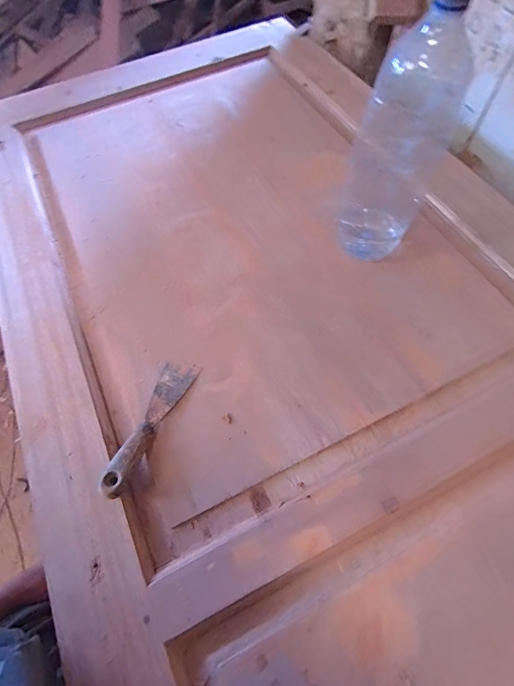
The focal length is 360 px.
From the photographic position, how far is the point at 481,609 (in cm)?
36.6

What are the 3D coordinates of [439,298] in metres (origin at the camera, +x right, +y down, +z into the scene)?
(0.260, -0.063, 0.527)

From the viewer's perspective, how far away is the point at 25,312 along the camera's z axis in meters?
0.536

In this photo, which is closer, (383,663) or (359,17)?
(383,663)

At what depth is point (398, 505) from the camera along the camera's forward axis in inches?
15.94

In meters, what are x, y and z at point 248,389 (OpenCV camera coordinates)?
(-0.012, 0.061, 0.474)

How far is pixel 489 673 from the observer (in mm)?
341

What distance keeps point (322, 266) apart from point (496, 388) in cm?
28.0

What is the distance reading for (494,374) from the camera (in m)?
0.479

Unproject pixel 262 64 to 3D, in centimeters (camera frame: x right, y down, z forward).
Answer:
(1.0, -63.6, 83.3)

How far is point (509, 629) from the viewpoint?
0.359 metres

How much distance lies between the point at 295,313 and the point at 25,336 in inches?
15.14

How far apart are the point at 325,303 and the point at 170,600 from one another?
398mm

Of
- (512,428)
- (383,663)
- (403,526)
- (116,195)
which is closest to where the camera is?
(383,663)

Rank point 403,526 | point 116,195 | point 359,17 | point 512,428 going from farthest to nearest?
1. point 359,17
2. point 116,195
3. point 512,428
4. point 403,526

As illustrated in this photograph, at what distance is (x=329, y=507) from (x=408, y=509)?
8.7cm

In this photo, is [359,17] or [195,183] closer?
[195,183]

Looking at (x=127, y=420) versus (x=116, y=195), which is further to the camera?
(x=116, y=195)

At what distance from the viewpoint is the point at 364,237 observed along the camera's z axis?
56.2 centimetres

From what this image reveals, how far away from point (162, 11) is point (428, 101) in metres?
1.069

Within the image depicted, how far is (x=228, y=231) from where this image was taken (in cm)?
60.5

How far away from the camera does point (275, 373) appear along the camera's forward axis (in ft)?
1.587

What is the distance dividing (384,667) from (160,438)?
31.6 centimetres
